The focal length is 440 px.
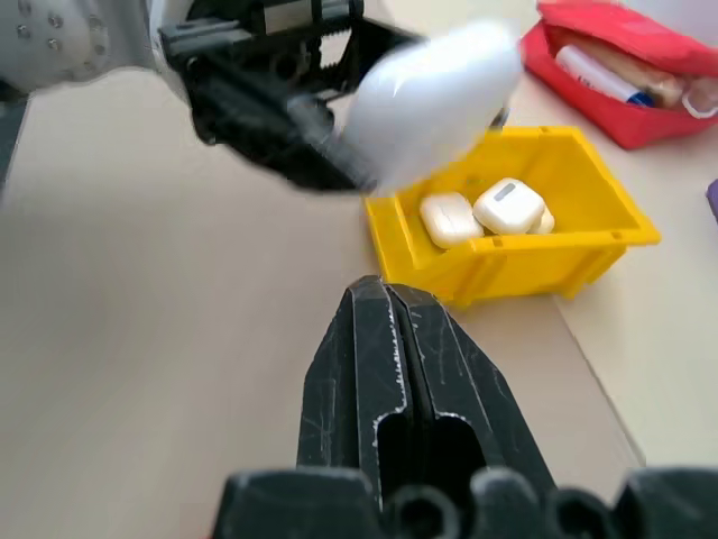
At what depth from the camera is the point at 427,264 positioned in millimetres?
276

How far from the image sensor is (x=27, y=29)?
0.631 feet

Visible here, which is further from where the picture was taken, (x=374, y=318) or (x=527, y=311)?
(x=527, y=311)

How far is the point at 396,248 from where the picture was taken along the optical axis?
0.30 m

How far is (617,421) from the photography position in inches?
11.49

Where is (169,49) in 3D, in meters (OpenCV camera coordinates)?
(-0.056, -0.068, 0.136)

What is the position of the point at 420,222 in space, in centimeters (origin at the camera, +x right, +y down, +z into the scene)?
(5.6, -3.8, 36.4)

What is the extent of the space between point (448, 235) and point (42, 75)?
26.3 cm

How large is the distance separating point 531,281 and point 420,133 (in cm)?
23.8

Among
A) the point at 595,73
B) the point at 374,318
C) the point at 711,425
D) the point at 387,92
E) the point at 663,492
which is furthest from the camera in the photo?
the point at 595,73

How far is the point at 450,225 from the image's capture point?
33.8 centimetres

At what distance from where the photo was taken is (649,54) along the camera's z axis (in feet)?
1.53

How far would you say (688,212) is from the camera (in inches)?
17.29

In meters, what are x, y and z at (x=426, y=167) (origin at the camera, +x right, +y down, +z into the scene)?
(0.022, -0.030, 0.129)

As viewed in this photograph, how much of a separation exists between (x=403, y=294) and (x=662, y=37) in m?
0.59

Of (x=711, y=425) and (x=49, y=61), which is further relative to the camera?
(x=711, y=425)

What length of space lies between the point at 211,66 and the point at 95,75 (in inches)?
4.70

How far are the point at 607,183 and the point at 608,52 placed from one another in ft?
0.89

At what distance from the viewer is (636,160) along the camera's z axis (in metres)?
0.48

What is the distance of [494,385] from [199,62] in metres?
0.13

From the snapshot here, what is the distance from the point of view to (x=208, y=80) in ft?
0.46

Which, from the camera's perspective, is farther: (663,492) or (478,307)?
(478,307)

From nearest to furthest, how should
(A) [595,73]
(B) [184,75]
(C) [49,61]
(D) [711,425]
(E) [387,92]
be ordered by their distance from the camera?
(E) [387,92], (B) [184,75], (C) [49,61], (D) [711,425], (A) [595,73]
